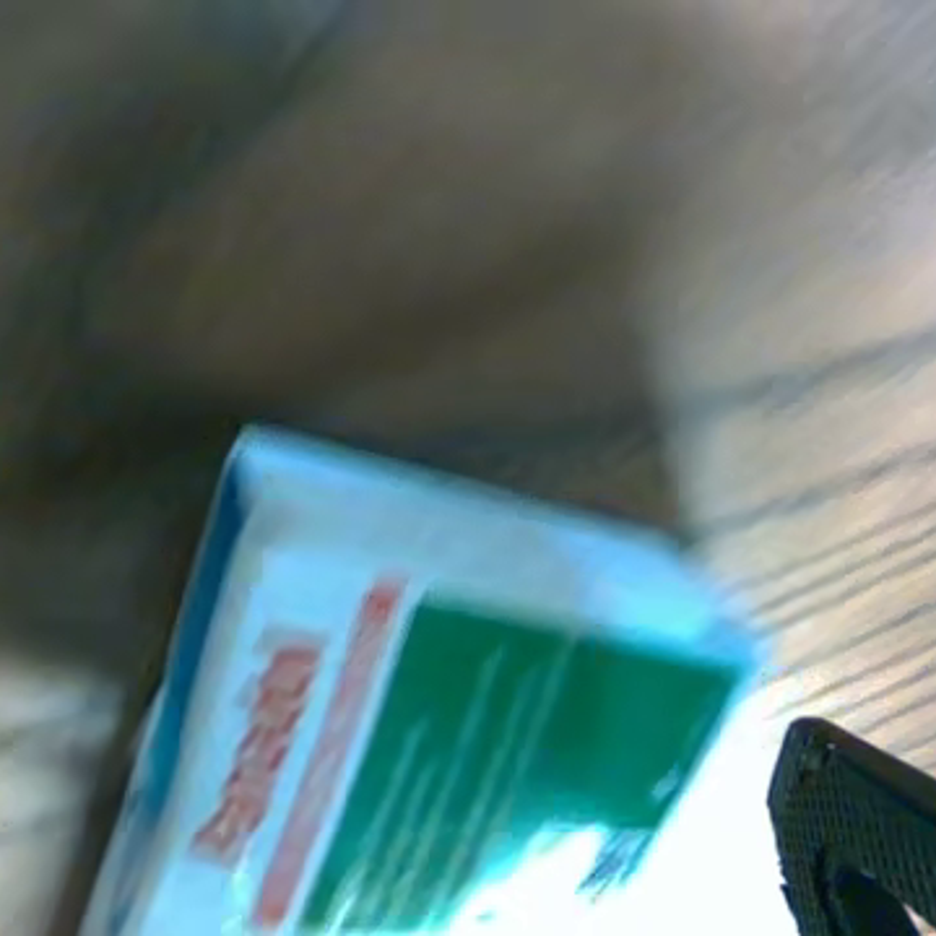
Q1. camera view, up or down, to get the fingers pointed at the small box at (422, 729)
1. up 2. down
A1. 1

